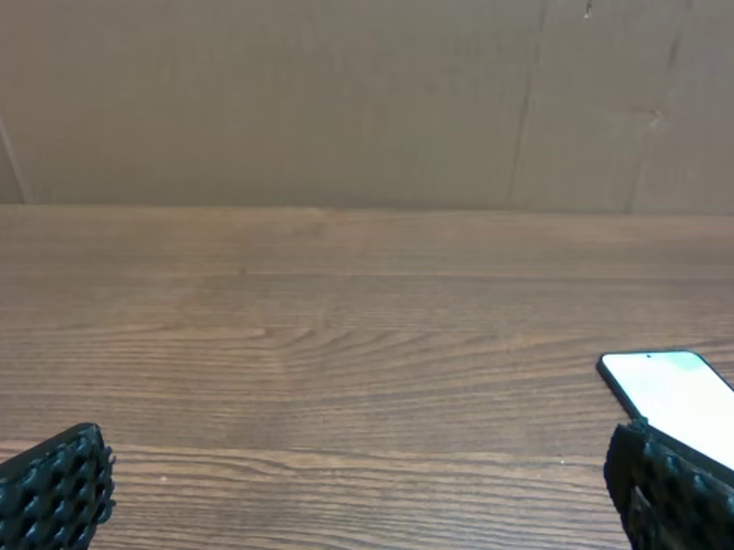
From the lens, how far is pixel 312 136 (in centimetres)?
59.2

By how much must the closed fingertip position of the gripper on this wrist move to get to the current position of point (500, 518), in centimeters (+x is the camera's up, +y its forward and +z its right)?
(-9.5, 16.9, 7.5)

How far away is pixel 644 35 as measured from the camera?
1.727ft

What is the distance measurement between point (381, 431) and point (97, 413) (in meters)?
0.187

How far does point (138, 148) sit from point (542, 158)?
0.492 meters

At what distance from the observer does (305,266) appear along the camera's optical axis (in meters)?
0.493

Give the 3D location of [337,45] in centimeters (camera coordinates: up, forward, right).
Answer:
(25.0, 53.9, -3.3)

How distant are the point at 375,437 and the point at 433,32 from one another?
426 mm

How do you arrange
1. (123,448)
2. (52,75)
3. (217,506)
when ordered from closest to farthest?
1. (217,506)
2. (123,448)
3. (52,75)

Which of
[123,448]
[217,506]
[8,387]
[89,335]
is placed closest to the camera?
[217,506]

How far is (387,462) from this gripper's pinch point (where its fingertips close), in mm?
212

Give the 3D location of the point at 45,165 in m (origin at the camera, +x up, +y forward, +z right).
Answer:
(0.142, 0.626, -0.418)

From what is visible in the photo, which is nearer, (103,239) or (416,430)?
(416,430)

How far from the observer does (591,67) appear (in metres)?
0.543

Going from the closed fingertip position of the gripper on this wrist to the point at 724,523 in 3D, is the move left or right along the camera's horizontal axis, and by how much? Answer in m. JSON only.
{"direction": "right", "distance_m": 0.051}

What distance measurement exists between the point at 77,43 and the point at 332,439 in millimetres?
536

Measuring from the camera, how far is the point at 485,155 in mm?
595

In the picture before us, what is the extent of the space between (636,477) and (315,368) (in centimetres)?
29.0

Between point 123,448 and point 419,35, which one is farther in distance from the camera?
point 419,35

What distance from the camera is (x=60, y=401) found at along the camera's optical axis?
12.92 inches

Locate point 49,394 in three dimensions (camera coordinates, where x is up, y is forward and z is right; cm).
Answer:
(-8.3, 33.2, -21.9)

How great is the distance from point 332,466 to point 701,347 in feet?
0.994

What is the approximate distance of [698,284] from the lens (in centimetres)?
47.5

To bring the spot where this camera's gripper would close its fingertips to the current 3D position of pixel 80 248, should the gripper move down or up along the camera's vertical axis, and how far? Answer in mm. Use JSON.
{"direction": "up", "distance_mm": 63}

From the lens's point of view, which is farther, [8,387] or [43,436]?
[8,387]

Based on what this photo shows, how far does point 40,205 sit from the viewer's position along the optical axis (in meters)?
0.641

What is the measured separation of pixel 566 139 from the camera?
0.583 m
